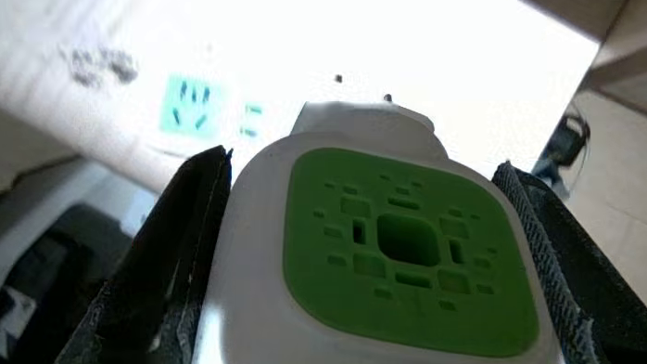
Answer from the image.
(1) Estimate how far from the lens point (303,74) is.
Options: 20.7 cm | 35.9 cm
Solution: 35.9 cm
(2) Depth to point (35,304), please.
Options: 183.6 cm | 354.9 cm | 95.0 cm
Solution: 95.0 cm
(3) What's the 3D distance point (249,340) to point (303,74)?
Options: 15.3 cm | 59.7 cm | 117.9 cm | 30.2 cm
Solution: 30.2 cm
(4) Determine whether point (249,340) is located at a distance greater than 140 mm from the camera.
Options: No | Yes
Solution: No
